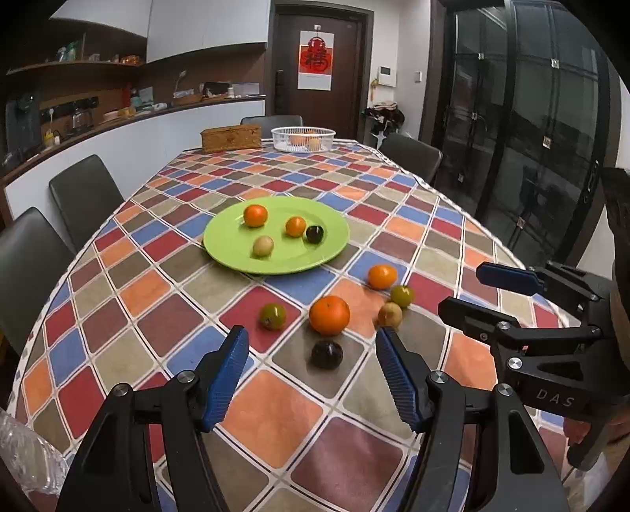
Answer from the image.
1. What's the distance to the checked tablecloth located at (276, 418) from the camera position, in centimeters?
16.7 centimeters
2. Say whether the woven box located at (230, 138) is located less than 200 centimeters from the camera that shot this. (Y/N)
Y
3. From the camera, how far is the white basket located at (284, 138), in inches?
31.8 inches
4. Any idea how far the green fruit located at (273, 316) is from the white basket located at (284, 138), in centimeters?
78.8 centimeters
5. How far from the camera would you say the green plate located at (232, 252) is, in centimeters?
31.6 centimeters
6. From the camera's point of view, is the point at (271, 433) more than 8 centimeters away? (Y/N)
Y
